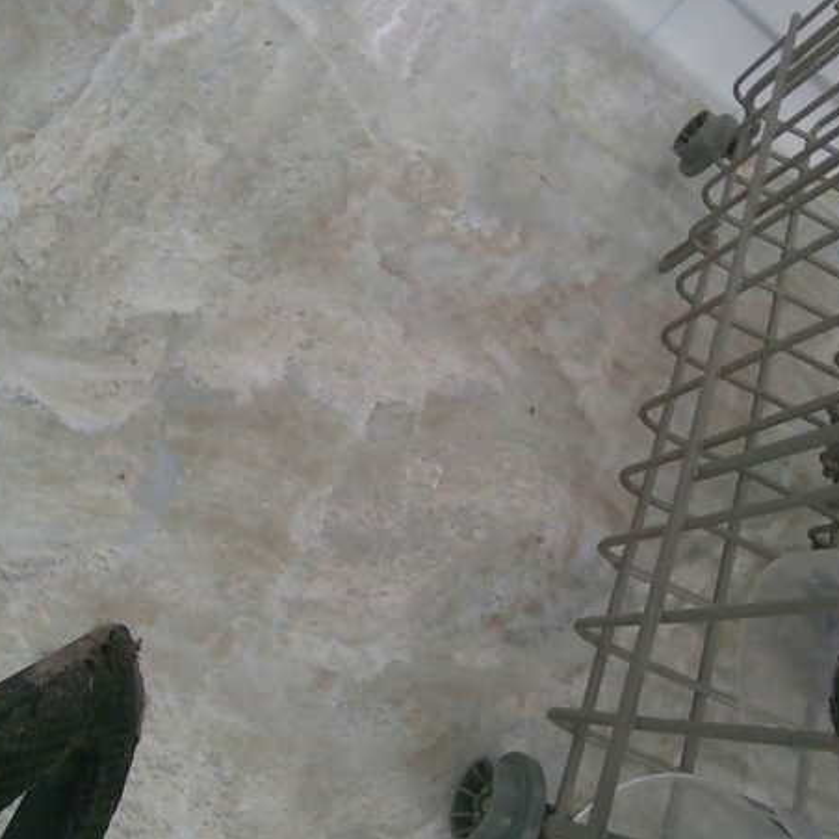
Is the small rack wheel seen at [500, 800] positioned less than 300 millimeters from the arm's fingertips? yes
